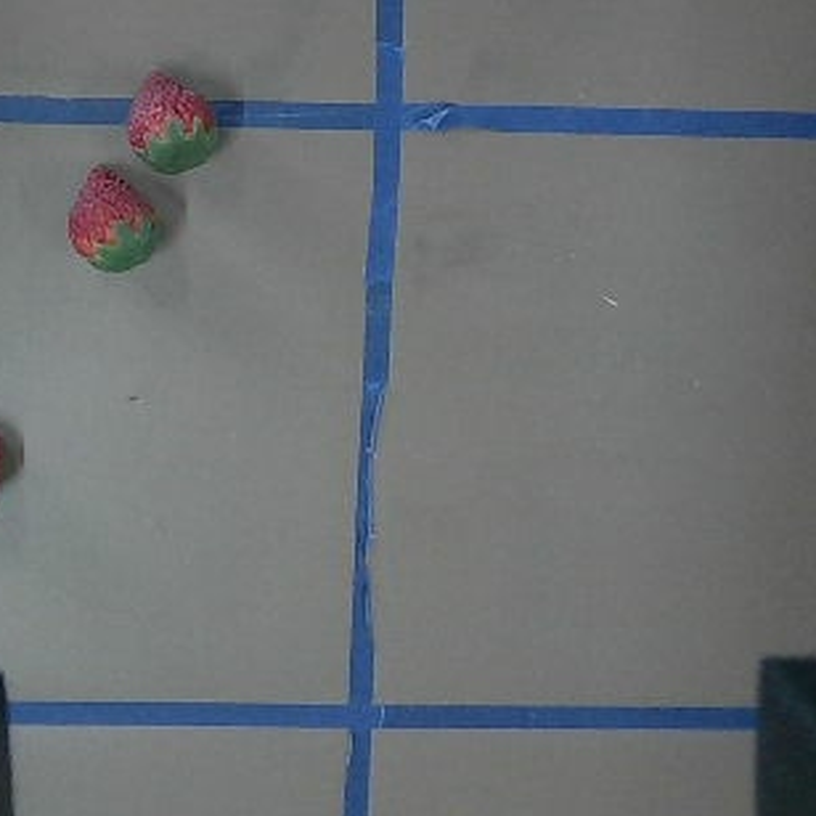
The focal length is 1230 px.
camera to the strawberry located at (176, 128) distance pls
In millimetres, please. Reply in plain English.
Close to 422 mm.
To grasp the strawberry located at (176, 128), what opening width is needed? In millimetres, please. Reply in plain English.
About 32 mm across.
